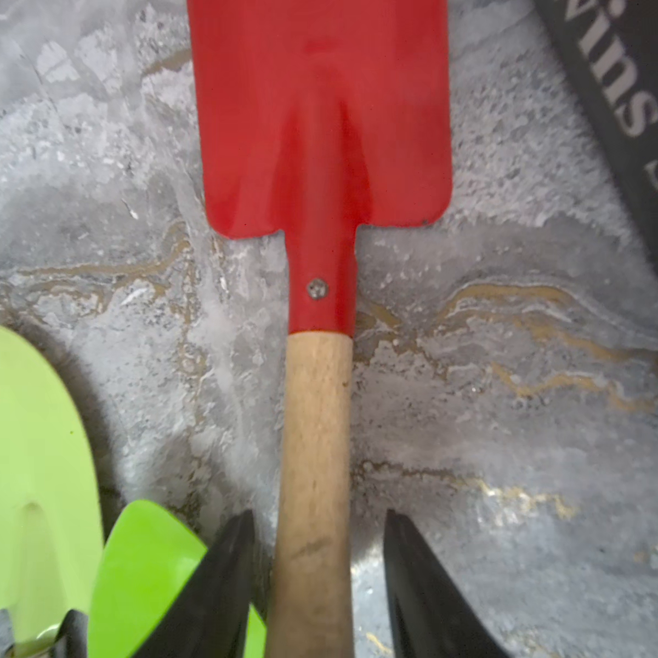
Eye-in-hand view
Q: Relative to where the hand is now, is the bright green shovel at (x=9, y=469) left or right? Format: JSON
A: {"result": "left"}
Q: Up or down in the image to point at the red shovel at (x=323, y=78)? Format: JSON
A: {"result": "up"}
Q: How far past the fingertips, in the pointing direction, is the red shovel at (x=323, y=78) in millimetres? Roughly is fine. Format: JSON
A: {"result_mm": 57}
Q: Would a 18mm advance of the TCP along its approach vector fall short of the bright green shovel at (x=9, y=469)? Format: JSON
A: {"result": true}
